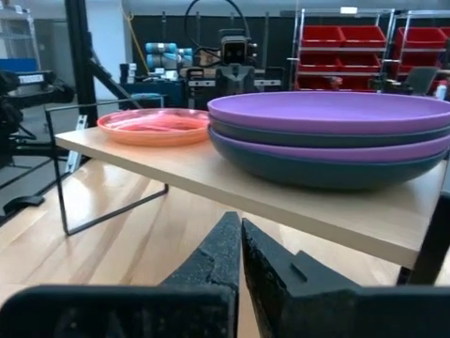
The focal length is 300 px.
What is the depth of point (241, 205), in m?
0.215
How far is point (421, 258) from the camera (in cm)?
14.9
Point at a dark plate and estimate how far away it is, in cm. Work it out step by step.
Location: (282, 169)
Edges: (224, 157), (424, 173)
Size in pixels = √((424 − 224)² + (173 − 157)²) = 201 px
True size ≈ 13.6 cm
Distance = focal length × true size ÷ size in pixels = 300 × 13.6 ÷ 201 = 20.3 cm
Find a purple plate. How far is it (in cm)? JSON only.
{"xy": [424, 149], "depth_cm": 18.3}
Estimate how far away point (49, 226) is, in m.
0.421
